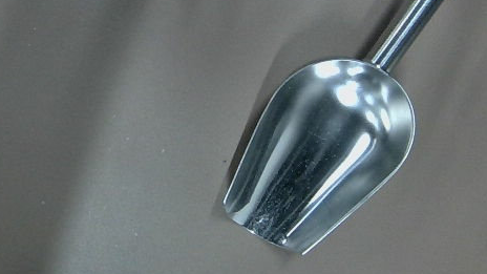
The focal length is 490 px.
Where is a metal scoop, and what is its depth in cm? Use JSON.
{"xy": [333, 135], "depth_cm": 33.4}
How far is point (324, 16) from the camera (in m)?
0.35
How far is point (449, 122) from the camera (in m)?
0.36
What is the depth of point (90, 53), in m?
0.34
